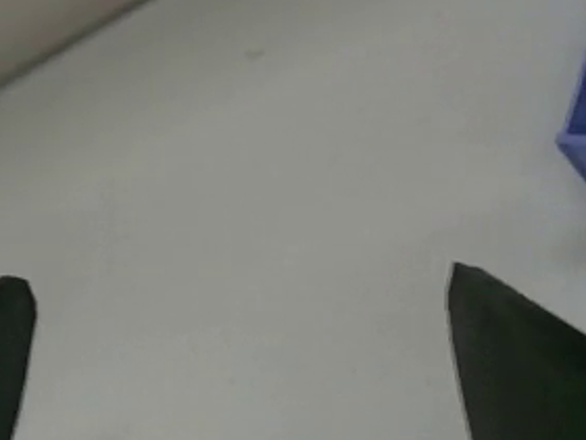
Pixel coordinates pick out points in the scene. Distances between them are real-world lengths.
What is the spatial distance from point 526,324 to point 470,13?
1.381 ft

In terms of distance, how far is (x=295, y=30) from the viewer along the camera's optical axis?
1.928 ft

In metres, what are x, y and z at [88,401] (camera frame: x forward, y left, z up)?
(0.552, 0.137, -0.121)

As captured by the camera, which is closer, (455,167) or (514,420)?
(514,420)

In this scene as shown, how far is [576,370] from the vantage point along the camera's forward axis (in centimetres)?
9.7

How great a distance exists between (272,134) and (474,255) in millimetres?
180

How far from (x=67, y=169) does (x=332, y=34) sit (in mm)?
257

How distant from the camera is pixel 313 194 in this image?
51.5cm

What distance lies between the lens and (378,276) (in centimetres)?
46.3

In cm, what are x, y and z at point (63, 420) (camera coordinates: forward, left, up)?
(55.8, 15.5, -13.5)

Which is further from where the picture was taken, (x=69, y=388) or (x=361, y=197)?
(x=69, y=388)

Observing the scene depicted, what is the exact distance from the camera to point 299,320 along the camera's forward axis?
0.481 meters

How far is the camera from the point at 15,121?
0.759 metres

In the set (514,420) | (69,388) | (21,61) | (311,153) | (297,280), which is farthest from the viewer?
(21,61)

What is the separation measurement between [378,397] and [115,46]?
1.390ft

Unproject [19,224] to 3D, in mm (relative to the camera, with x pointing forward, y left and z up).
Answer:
(686, 229, -3)

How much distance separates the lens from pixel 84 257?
61.9 centimetres

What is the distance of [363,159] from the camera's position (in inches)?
19.80

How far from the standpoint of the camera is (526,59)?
1.531ft

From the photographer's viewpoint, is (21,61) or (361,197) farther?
(21,61)

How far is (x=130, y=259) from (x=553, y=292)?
30.4cm

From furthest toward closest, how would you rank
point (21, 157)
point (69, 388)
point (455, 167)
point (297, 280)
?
1. point (21, 157)
2. point (69, 388)
3. point (297, 280)
4. point (455, 167)

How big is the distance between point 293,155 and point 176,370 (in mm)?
156
